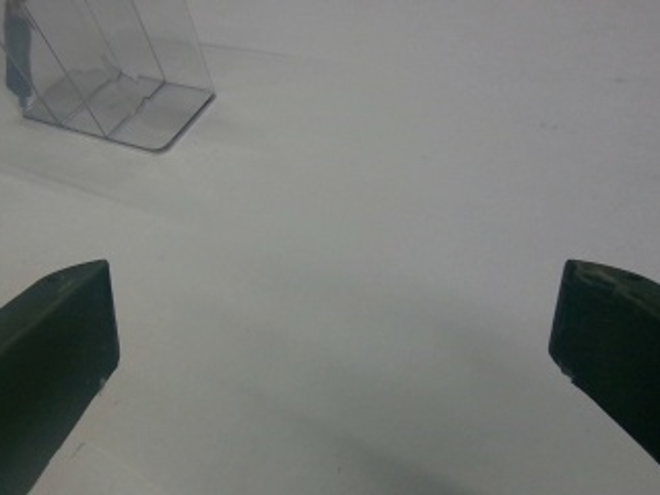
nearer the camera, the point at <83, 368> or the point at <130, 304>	point at <83, 368>
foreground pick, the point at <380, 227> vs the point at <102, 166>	point at <380, 227>
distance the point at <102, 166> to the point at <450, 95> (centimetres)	19.7
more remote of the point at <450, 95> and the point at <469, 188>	point at <450, 95>
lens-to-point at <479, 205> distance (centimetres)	20.1
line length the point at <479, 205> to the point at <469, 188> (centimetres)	1.1
